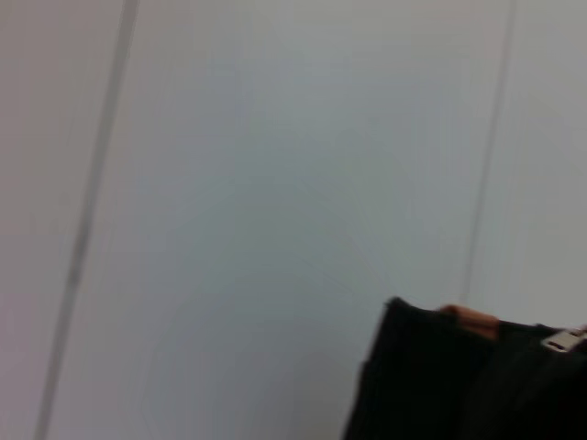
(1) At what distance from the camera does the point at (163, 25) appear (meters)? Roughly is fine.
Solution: 0.34 meters
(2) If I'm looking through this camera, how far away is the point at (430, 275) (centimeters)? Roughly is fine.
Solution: 45 centimeters
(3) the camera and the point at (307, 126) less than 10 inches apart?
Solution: no
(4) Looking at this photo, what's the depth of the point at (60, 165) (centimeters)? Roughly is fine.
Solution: 32 centimeters
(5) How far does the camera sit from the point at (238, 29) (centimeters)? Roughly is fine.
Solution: 36 centimeters
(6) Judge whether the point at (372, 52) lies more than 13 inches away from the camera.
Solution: yes
